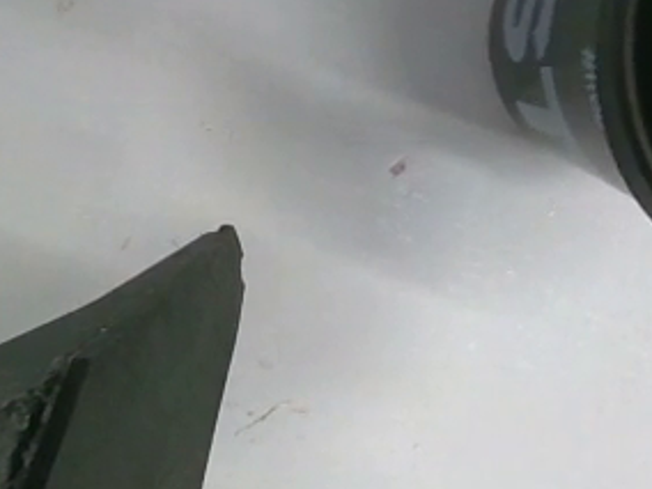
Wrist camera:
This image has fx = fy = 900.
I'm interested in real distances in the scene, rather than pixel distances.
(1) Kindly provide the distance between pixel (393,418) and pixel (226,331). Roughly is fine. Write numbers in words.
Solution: one hundred six millimetres
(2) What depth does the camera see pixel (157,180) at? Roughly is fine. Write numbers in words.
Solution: two hundred nineteen millimetres
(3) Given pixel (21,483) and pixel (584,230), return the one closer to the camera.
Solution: pixel (21,483)
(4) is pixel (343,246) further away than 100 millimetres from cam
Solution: yes
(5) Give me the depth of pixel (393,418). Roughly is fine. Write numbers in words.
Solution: two hundred forty-three millimetres
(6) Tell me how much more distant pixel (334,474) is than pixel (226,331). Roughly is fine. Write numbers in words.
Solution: ninety-five millimetres
